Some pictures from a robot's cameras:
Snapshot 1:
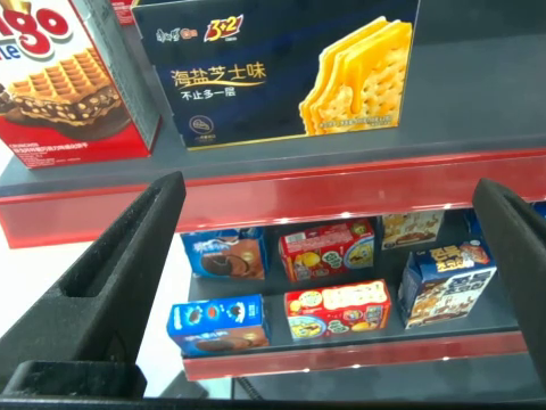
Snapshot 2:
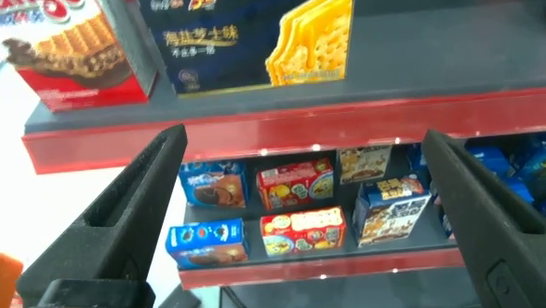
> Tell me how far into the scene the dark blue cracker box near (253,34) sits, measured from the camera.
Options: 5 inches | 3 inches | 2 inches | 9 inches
9 inches
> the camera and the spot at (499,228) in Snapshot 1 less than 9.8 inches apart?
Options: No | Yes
Yes
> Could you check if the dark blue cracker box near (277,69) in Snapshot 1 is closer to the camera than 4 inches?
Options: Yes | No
No
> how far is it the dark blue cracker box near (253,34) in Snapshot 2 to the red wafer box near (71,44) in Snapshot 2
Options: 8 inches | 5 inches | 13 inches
5 inches
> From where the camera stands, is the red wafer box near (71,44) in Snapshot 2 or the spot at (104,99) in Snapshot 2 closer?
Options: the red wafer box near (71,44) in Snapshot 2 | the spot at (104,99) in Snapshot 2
the red wafer box near (71,44) in Snapshot 2
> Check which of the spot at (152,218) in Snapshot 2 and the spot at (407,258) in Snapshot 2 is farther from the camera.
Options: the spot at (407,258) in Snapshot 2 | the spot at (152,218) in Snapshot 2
the spot at (407,258) in Snapshot 2
